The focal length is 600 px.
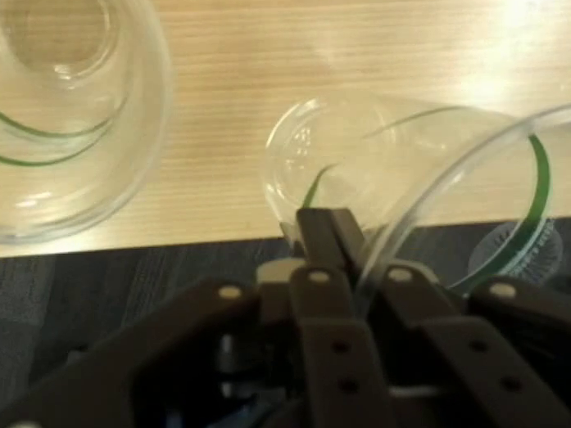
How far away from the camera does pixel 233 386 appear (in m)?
0.117

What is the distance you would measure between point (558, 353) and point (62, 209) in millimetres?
251

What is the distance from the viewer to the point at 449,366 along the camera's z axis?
0.309 ft

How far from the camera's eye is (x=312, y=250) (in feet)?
0.469

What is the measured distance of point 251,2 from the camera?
0.910 feet

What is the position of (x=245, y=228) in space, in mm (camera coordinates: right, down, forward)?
(-22, 8, 324)

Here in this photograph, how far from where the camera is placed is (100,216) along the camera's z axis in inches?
12.10

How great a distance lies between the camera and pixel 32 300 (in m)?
1.203

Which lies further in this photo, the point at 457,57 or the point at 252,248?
the point at 252,248

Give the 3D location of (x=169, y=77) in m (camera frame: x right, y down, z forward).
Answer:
(-0.055, -0.065, 0.285)

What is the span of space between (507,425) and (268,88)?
0.235 m

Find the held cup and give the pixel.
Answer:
(439, 147)

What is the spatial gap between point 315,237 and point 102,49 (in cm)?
17.6

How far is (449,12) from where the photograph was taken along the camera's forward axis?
296mm

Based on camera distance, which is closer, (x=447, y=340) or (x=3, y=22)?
(x=447, y=340)

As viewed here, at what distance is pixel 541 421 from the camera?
81mm

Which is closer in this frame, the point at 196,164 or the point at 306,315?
the point at 306,315

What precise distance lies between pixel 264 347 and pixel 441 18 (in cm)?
22.8
